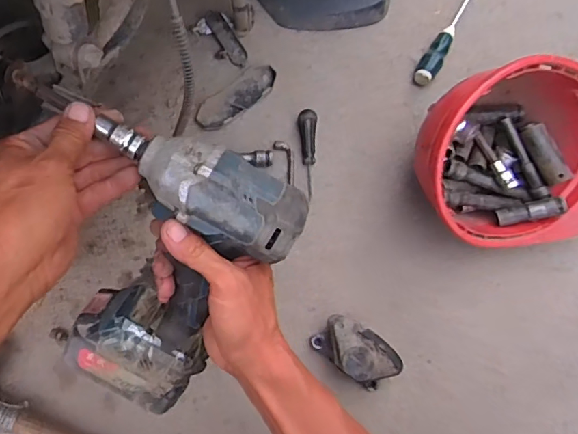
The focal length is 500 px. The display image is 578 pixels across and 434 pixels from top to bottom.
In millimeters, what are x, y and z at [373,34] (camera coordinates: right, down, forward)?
(127, -280, 778)

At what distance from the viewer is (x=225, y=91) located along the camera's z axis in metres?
0.711

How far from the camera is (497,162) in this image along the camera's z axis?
67.3 cm

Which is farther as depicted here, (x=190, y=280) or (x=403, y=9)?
(x=403, y=9)

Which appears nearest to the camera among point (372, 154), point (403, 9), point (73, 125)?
point (73, 125)

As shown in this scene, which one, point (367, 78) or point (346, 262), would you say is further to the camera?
point (367, 78)

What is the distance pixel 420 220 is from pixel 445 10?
0.345 meters

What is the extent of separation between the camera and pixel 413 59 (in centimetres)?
77.0

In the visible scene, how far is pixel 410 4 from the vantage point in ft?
2.628

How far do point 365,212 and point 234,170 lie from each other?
0.370 meters

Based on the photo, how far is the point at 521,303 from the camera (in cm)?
69.4

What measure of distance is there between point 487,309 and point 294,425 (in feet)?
1.351

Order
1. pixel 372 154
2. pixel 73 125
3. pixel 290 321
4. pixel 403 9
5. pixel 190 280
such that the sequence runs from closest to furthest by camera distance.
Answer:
pixel 73 125 → pixel 190 280 → pixel 290 321 → pixel 372 154 → pixel 403 9

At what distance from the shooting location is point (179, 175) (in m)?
0.343

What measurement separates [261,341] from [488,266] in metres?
0.439

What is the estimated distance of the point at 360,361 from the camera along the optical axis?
583 mm

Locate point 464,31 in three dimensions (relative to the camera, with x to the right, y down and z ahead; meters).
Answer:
(0.264, -0.283, 0.786)

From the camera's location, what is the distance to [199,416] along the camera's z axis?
59.8 cm

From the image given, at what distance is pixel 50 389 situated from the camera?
1.926ft

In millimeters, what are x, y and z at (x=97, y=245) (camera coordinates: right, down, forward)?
(-256, 37, 638)

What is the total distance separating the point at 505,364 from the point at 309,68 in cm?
48.2

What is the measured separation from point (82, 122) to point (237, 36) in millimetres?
441

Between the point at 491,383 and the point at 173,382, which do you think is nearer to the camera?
the point at 173,382
